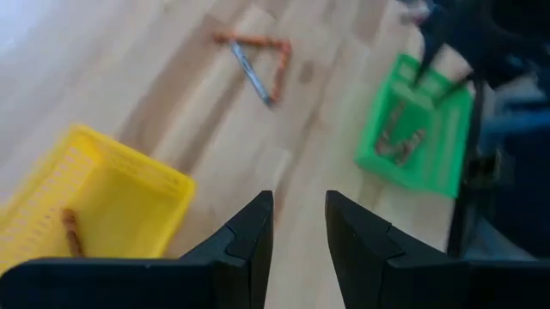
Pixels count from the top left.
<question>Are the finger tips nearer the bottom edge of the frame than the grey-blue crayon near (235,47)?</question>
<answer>Yes</answer>
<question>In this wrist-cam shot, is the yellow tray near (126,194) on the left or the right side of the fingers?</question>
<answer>Left</answer>
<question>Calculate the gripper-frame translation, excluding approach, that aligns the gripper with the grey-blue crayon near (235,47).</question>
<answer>6.2 cm left, 6.5 cm up</answer>
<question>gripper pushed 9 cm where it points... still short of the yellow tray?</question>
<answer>Yes</answer>
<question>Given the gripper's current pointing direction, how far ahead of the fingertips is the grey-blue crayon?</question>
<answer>About 27.6 cm</answer>
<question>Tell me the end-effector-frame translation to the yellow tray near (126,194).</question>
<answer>15.6 cm left, 7.1 cm down, 14.3 cm forward</answer>
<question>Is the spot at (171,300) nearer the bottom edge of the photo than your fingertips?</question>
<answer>Yes</answer>
